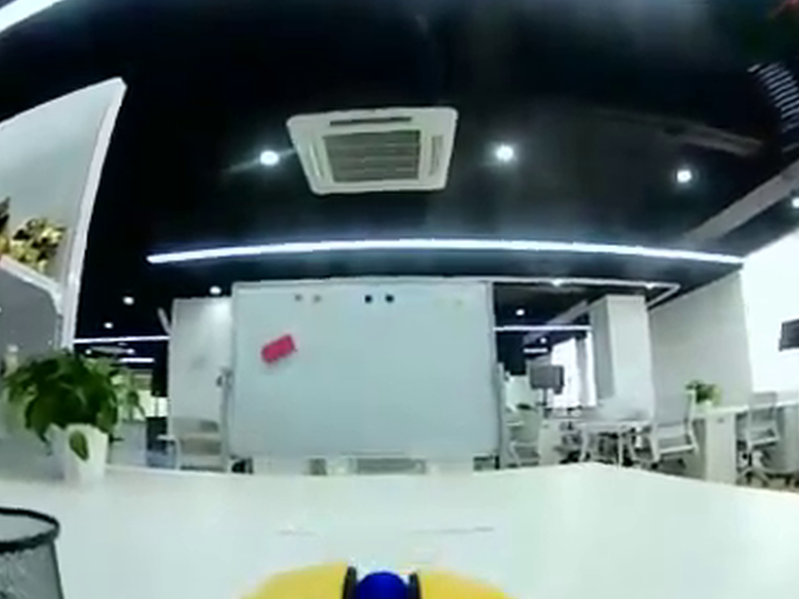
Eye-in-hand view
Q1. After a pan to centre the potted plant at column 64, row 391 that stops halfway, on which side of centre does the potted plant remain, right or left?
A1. left

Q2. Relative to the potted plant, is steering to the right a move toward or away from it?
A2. away from

